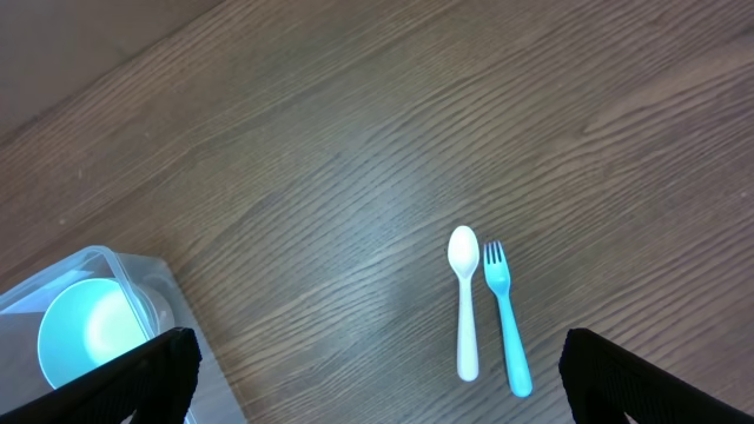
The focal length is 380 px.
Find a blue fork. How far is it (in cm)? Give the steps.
Position in the image: (496, 265)
Endpoints: (491, 243), (522, 395)
Apparent span = √((522 - 491)² + (395 - 243)²) = 155 px
Physical span ≈ 15.6 cm
Depth = focal length × physical span / apparent span = 380 × 15.6 / 155 = 38.2 cm
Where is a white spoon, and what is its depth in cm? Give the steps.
Position in the image: (462, 246)
Endpoints: (463, 226), (463, 379)
Apparent span = 379 - 226 = 153 px
Physical span ≈ 15.8 cm
Depth = focal length × physical span / apparent span = 380 × 15.8 / 153 = 39.2 cm
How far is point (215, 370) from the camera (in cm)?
42.9
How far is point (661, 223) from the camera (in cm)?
39.8
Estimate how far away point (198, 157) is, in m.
0.464
